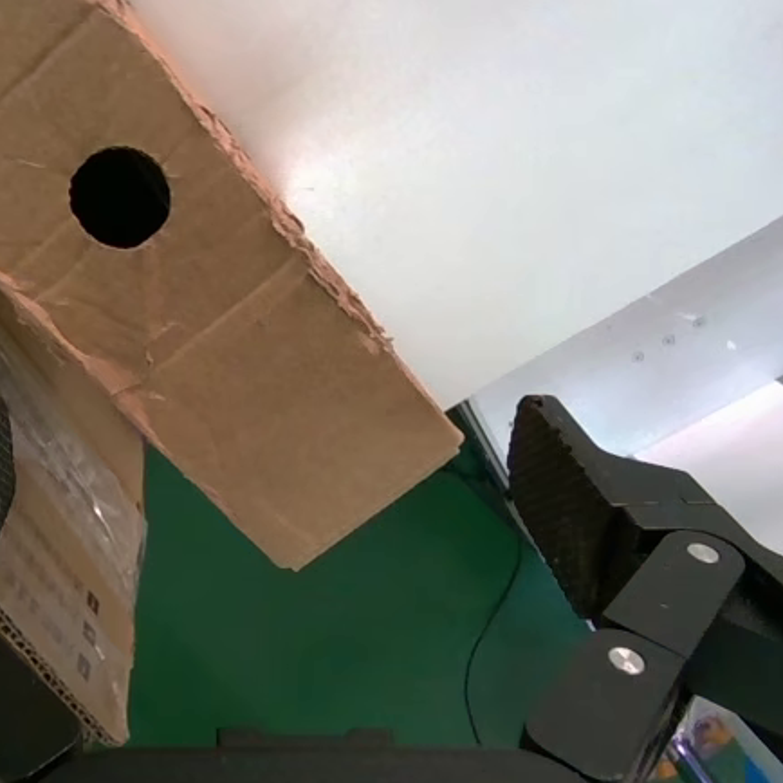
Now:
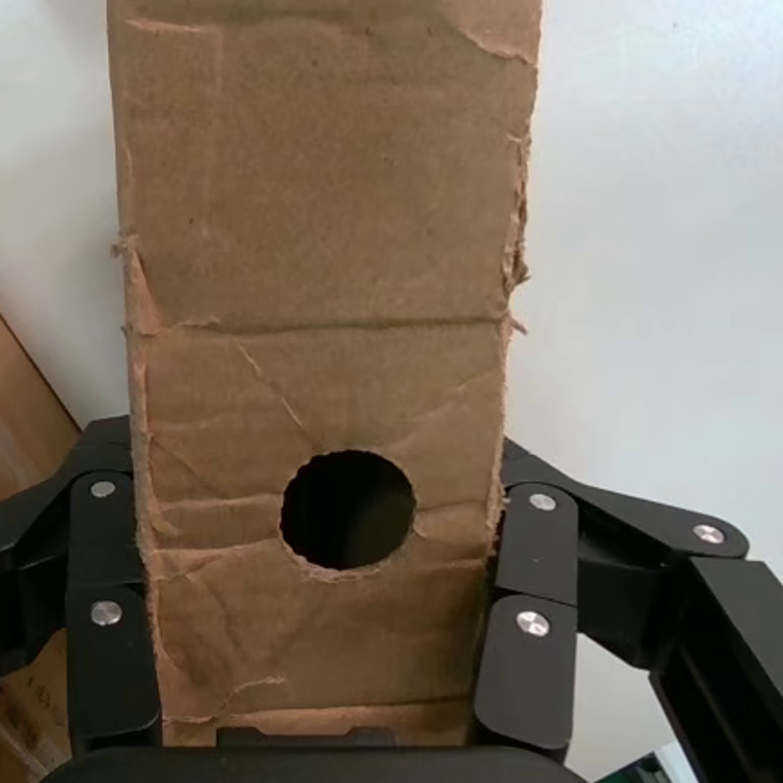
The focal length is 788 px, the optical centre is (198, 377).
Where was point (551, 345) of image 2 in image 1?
[345, 9]
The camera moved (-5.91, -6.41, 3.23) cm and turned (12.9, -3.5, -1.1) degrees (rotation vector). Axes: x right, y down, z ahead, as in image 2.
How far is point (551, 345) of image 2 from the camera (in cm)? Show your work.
In image 1: (345, 9)
Lens distortion: small
With the camera's turn undone = (345, 9) rotated by (-12.9, 3.5, 1.1) degrees = (388, 207)
Disparity in x = 388 - 551 = -163 px
Pixels from centre = 388 - 198 = 190 px
Depth = (focal length * move right - pixels from centre * move ahead) / disparity = (788 * (-5.91) - 190 * 3.23) / (-163) = (-4657.08 - 613.7) / (-163) = -5270.78 / (-163) = 32.3 cm
